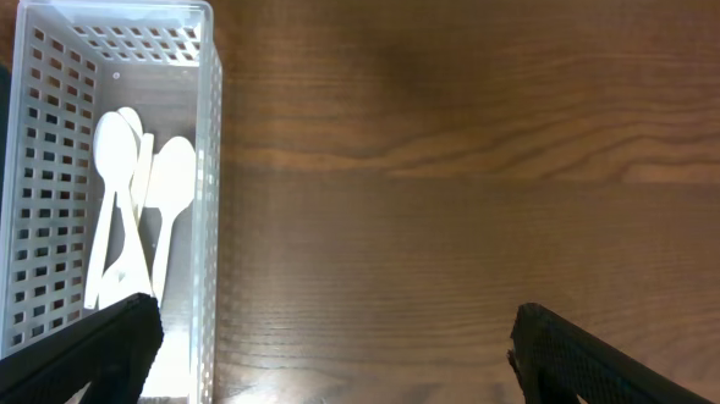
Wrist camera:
how far is the white spoon at <113, 139> off the gripper centerline, left or right? No need to be exact. Spell it out.
=> left by one hundred eighty-five millimetres
gripper to the white basket at <113, 53>: go left or go right?
=> left
What's the end-effector-frame vertical offset between the gripper's line and the white basket at <113, 53>? No need to be exact. Spell it out.
=> up by thirty-five millimetres
